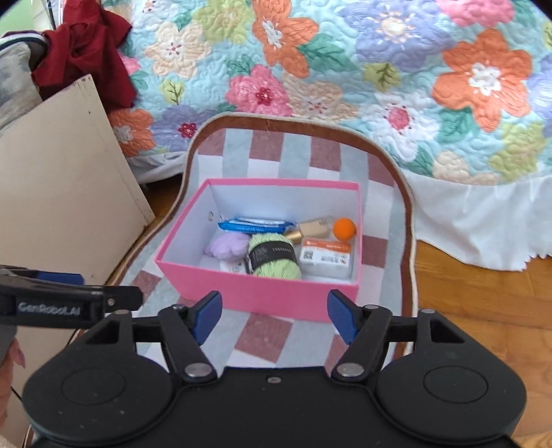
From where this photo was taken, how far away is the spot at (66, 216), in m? 0.367 meters
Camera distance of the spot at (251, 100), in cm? 51.8 centimeters
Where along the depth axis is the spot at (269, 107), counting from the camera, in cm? 52.5 centimeters
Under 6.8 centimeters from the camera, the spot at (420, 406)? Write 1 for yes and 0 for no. 1
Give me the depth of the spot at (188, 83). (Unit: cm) 46.5 centimeters
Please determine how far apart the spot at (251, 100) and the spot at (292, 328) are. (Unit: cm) 47.6 centimeters
